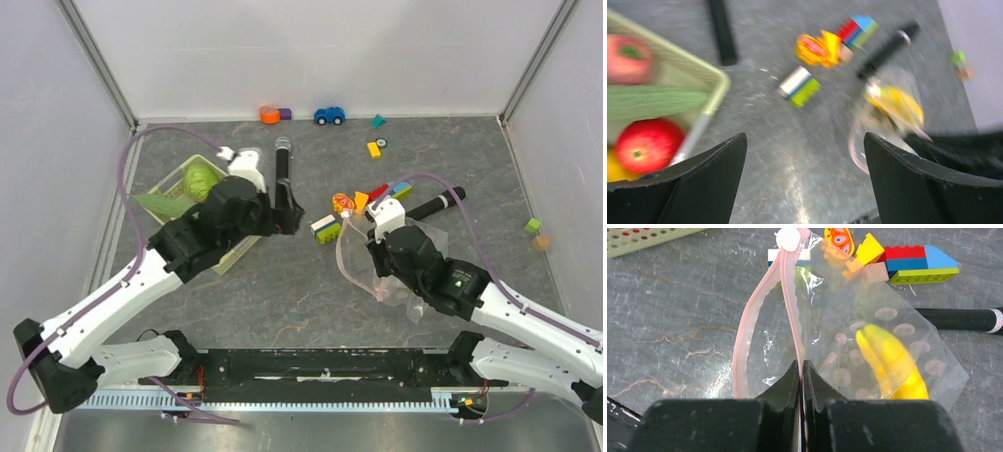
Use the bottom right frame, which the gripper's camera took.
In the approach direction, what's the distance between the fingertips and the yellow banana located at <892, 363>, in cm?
8.2cm

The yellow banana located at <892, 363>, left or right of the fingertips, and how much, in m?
0.133m to the right

